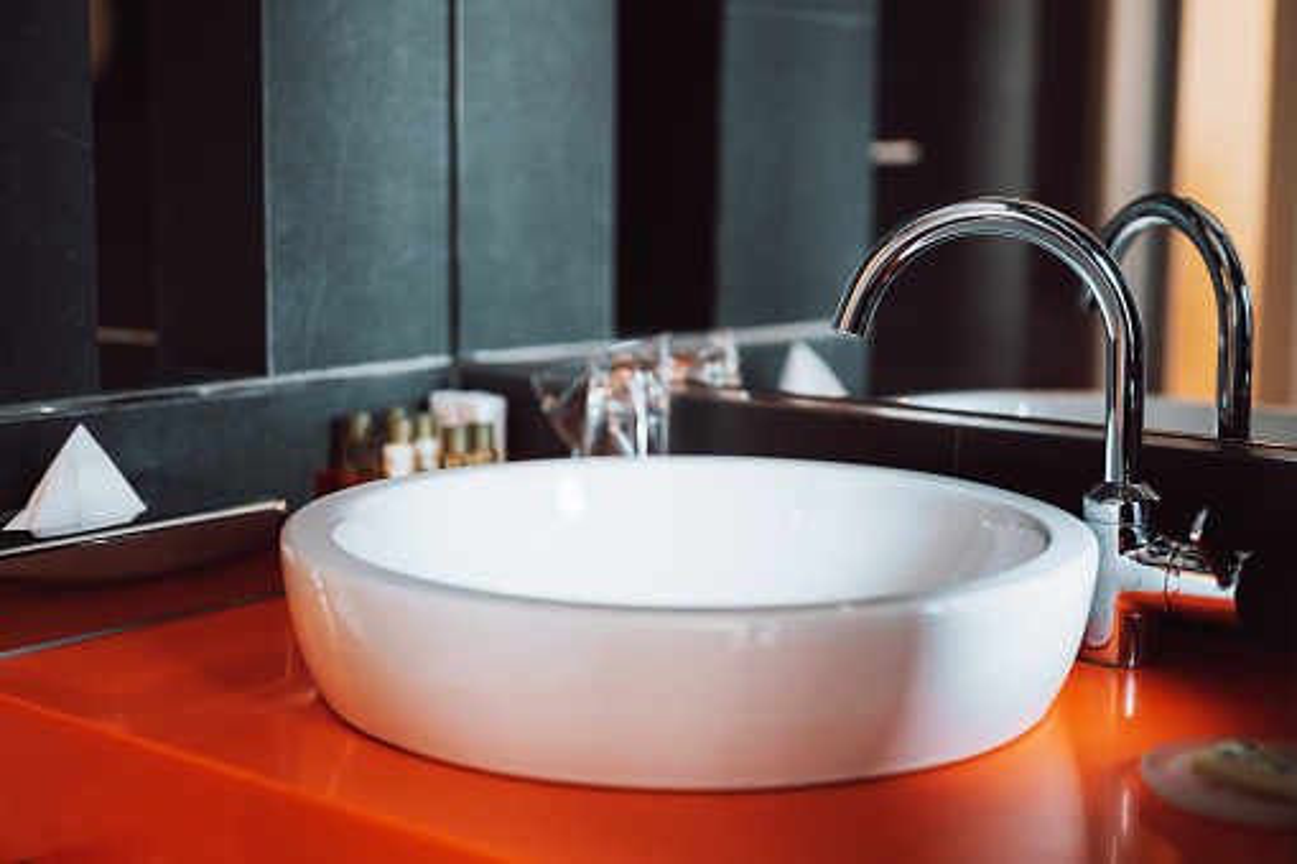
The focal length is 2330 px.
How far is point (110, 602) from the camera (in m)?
1.418
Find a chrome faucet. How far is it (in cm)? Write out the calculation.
Position in the image: (1119, 490)
Edges: (961, 205), (1196, 618)
Span in the image = √((1196 − 961)² + (618 − 205)²) = 475 px
Physical span ≈ 27.0 cm
Distance from the camera = focal length × physical span / span in the image = 2330 × 27.0 / 475 = 132.4 cm
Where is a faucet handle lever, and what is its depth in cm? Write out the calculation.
Position in the image: (1216, 556)
Edges: (1193, 518), (1237, 582)
Span in the image = √((1237 − 1193)² + (582 − 518)²) = 78 px
Physical span ≈ 4.3 cm
Distance from the camera = focal length × physical span / span in the image = 2330 × 4.3 / 78 = 128.4 cm
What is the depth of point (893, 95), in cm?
161.3
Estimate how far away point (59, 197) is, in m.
1.546
